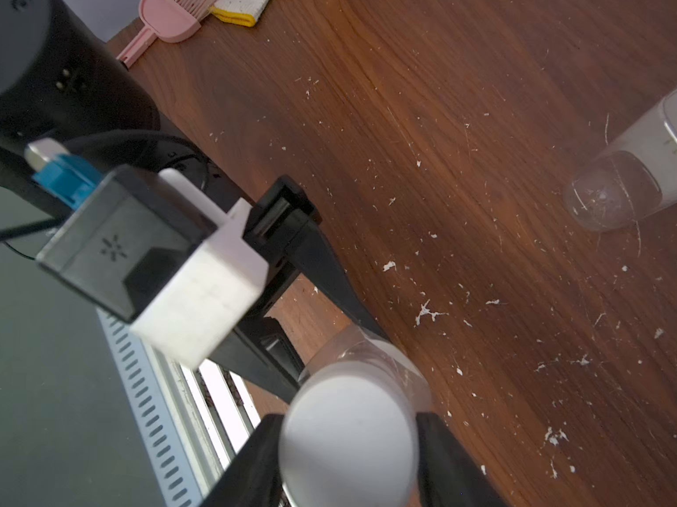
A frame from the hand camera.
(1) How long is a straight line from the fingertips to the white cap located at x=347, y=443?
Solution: 1.7 cm
